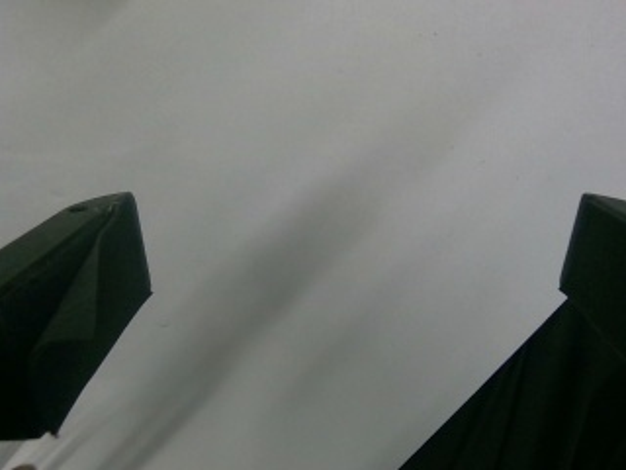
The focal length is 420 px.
Along the camera's viewing axis, the spot at pixel 317,114 is 147 mm out.
The spot at pixel 169,87 has a depth from the camera of 140 mm.
The distance from the camera to the spot at pixel 388,298 comes out to 162 mm.
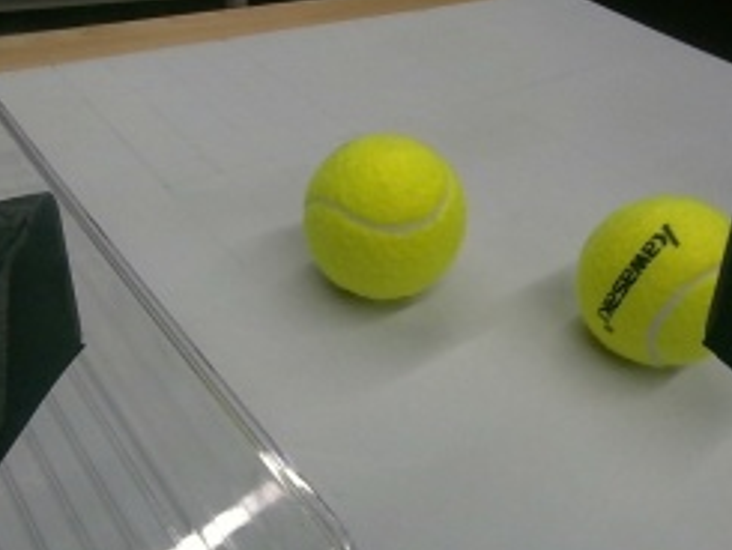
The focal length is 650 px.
Along the camera's viewing axis, the spot at pixel 652,1 is 862 mm out.
The spot at pixel 593,509 has a depth from the camera of 211 mm.
The distance from the camera to the spot at pixel 682,103 comes out to 498 mm.
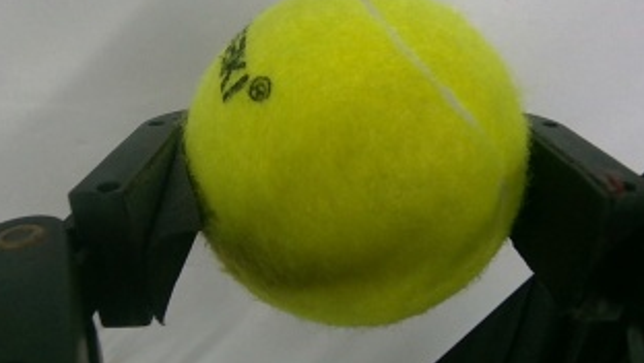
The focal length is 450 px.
Along the camera's viewing axis, the spot at pixel 162,205 is 84 mm out.
The spot at pixel 453,308 has a depth from the camera of 193 mm.
The distance from the camera to the spot at pixel 640,170 comes out to 188 mm.
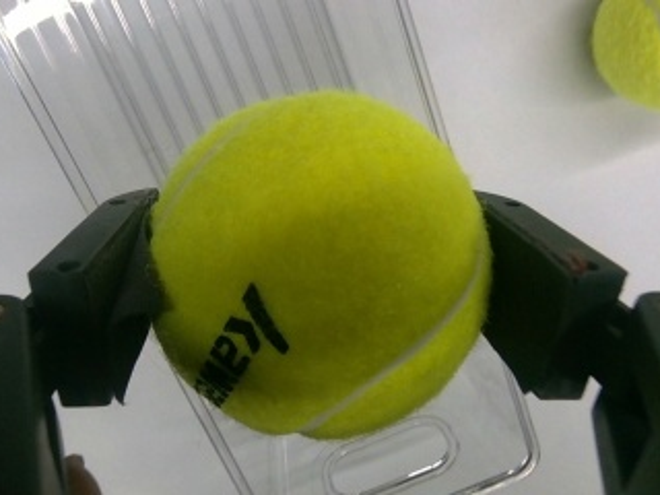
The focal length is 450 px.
Along the camera's viewing axis, the spot at pixel 636,378 is 70 mm out.
The spot at pixel 337,351 has a depth from the camera of 76 mm.
The distance from the camera to the spot at pixel 535,370 comes out to 86 mm.
